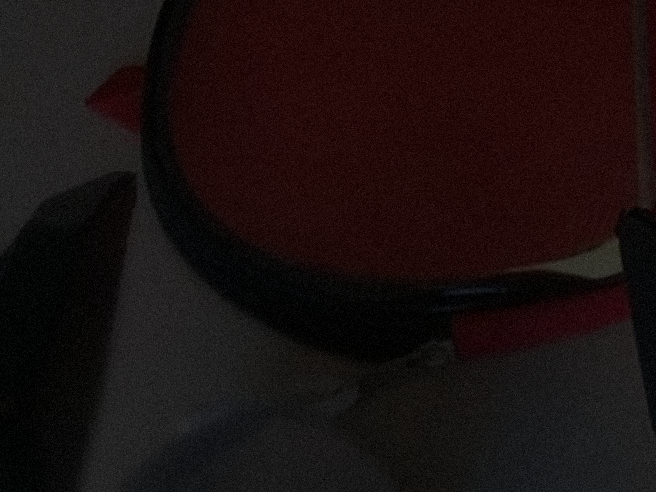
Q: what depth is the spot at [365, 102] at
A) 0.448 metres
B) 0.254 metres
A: B
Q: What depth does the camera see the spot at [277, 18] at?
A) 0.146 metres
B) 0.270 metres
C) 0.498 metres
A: B
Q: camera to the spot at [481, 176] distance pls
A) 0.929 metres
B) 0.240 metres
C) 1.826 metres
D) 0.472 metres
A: B
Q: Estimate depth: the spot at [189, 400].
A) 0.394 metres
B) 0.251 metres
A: B
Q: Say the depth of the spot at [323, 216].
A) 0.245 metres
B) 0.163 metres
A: A
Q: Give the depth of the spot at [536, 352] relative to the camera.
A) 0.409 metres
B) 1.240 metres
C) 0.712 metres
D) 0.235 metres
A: D
